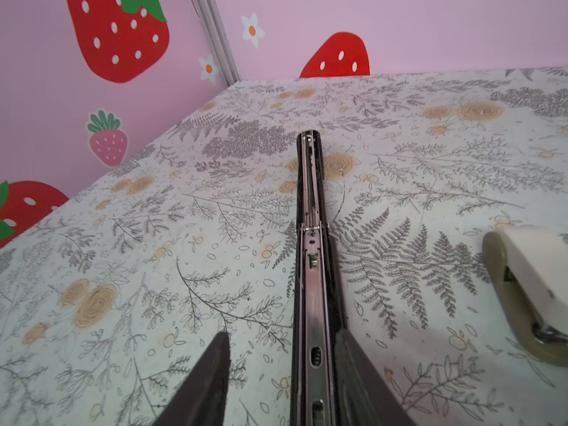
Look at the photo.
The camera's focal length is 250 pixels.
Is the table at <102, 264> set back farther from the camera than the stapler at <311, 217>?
yes
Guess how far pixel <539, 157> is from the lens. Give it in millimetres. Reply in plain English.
In this image, the depth of pixel <539, 157> is roughly 216 millimetres.
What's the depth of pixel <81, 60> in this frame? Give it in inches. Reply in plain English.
The z-distance from the camera to pixel <81, 60> is 16.2 inches.
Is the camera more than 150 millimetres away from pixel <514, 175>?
yes
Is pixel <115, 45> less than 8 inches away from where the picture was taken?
no
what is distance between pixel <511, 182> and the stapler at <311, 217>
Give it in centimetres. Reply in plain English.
The stapler at <311, 217> lies at a distance from pixel <511, 182> of about 16.7 centimetres.
